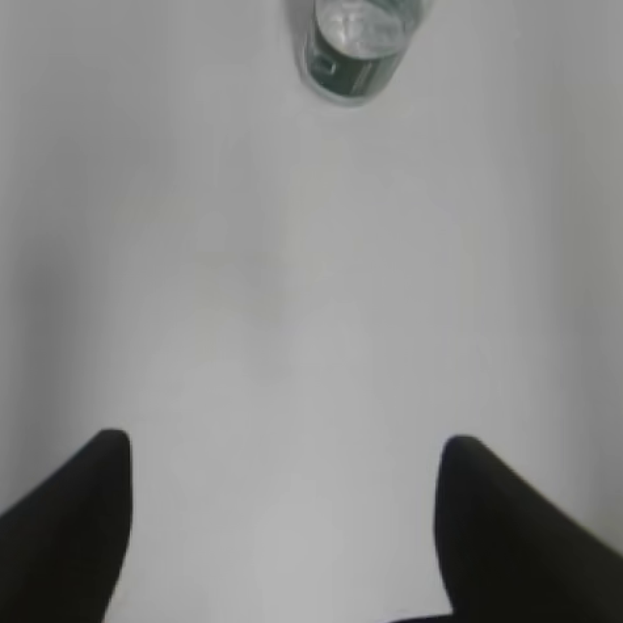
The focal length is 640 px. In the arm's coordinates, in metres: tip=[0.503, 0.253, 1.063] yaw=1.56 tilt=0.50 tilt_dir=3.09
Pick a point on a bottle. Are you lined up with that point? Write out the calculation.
Bottle: at (360, 38)
Going straight down, the gripper lands at: (274, 402)
Error right in the image ≈ 0.044 m
Error up in the image ≈ 0.200 m
Image right, in the arm's axes = (cos(yaw), sin(yaw)) = (cos(1.56), sin(1.56)) = (0.011, 1.000)
Image up, in the arm's axes = (-sin(yaw), cos(yaw)) = (-1.000, 0.011)
Move = error right · image right + error up · image up = 0.044 · (0.011, 1.000) + 0.200 · (-1.000, 0.011) = (-0.200, 0.046) m
New position = tip + move = (0.503, 0.253) + (-0.200, 0.046) = (0.303, 0.299) m
Length of the move = √((-0.200)² + 0.046²) = 0.205 m
Lined up (within 0.02 m)? 0.205 ≥ 0.02, so no
